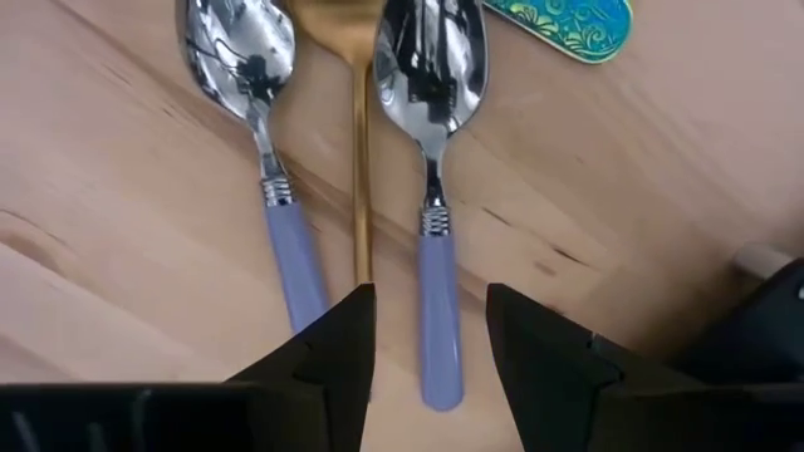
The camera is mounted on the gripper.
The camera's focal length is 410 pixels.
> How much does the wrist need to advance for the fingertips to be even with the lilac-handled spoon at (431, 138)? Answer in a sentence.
For the fingertips to be even with the lilac-handled spoon at (431, 138), the arm must advance 0.036m.
